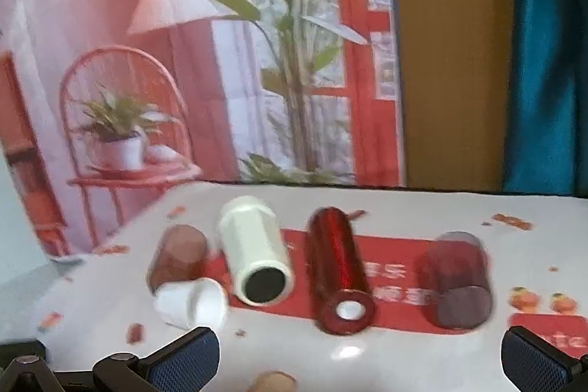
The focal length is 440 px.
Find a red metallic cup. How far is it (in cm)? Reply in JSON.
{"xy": [337, 272], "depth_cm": 47.1}
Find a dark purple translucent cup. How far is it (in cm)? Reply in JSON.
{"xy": [460, 281], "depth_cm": 43.0}
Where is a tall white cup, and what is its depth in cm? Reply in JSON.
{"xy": [256, 251], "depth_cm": 49.0}
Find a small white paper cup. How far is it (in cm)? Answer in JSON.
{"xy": [190, 301], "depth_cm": 45.5}
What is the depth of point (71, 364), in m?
0.43
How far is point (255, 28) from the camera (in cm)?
84.7
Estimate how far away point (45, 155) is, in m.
1.04
